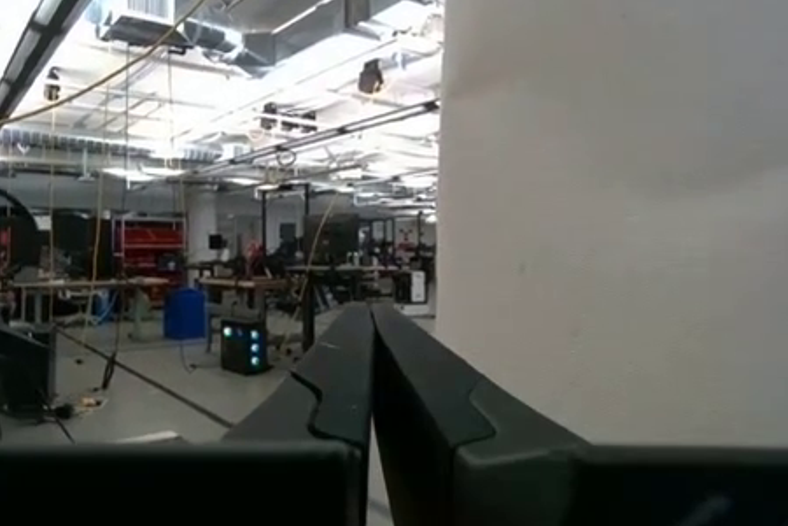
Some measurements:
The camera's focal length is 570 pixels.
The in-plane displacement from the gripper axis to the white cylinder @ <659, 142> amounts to 90 millimetres to the right and 22 millimetres up.
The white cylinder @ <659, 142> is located 115 millimetres from the end effector's fingertips.
